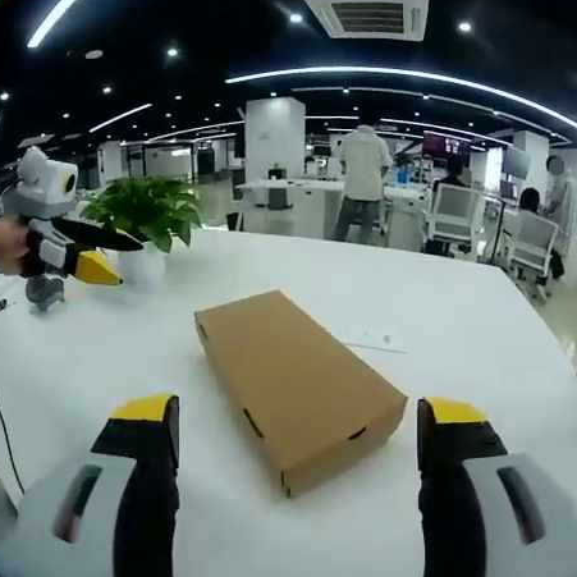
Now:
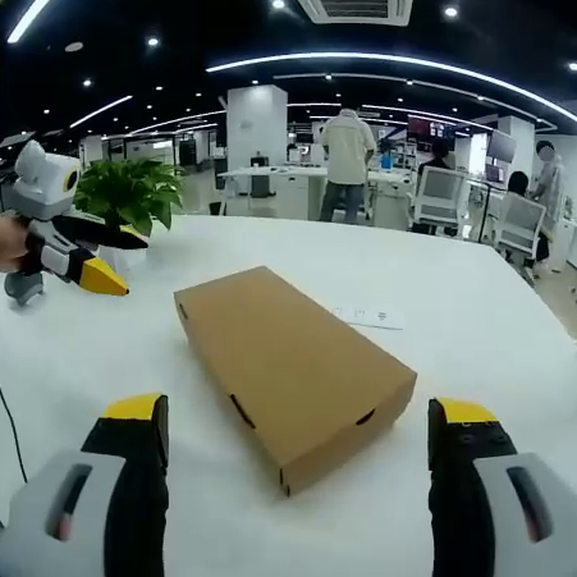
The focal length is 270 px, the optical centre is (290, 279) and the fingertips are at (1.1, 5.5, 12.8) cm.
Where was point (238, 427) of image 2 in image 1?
[250, 436]
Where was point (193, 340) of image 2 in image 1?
[212, 359]
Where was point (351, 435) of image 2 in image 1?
[346, 448]
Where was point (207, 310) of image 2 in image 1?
[225, 329]
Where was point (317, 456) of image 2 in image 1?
[315, 462]
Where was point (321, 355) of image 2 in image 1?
[323, 377]
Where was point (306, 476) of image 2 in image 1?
[307, 481]
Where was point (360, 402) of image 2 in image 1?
[353, 419]
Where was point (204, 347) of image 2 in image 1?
[221, 364]
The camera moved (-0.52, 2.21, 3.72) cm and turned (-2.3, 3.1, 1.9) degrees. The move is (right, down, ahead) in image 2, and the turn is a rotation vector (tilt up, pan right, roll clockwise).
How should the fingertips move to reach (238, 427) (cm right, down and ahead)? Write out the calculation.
Match in image 1: (250, 436)
Lens distortion: too large to triangulate
Depth ≈ 25.9 cm
Right of the camera ≈ -5.7 cm
Down from the camera ≈ 16.2 cm
Offset = (right, down, depth) - fingertips = (-5.7, 16.2, 25.9) - (1.1, 5.5, 12.8) = (-6.8, 10.7, 13.1) cm
Would the fingertips close on that exact spot? no
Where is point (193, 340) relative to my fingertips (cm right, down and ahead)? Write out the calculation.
Match in image 1: (212, 359)
Lens distortion: small
Corrected for the turn = (212, 359) rotated by (2.3, -3.1, -1.9) degrees = (199, 351)
Parallax in y = 351 - 340 = 11 px
Pixels from centre = 351 - 279 = 72 px
Depth = (focal length * move down - pixels from centre * move ahead) / parallax = (270 * 2.21 - 72 * 3.72) / 11 = (596.7 - 267.84) / 11 = 328.86 / 11 = 29.9 cm
Right of the camera ≈ -11.5 cm
Down from the camera ≈ 7.3 cm
Offset = (right, down, depth) - fingertips = (-11.5, 7.3, 29.9) - (1.1, 5.5, 12.8) = (-12.6, 1.8, 17.1) cm
Would the fingertips close on that exact spot? no
